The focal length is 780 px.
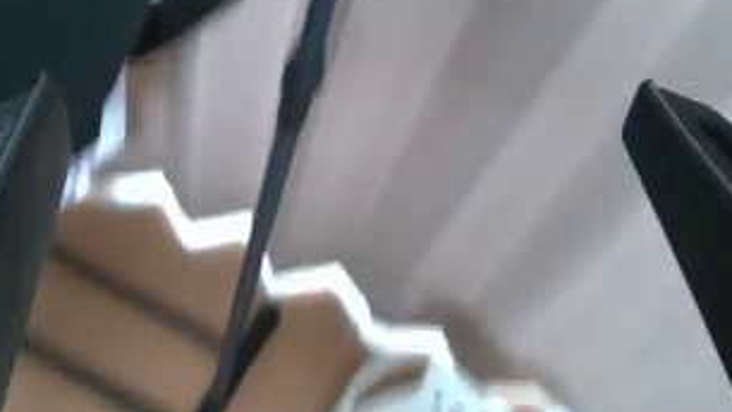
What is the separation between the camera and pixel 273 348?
1330 millimetres

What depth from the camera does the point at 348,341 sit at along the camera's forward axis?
1.372 m

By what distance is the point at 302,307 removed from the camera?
4.534ft

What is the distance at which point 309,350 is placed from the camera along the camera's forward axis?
1.345 metres

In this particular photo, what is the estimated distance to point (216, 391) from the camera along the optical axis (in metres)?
1.248

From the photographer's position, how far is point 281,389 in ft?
4.257

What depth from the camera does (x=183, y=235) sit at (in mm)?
1390

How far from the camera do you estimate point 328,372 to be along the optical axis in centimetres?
133.3
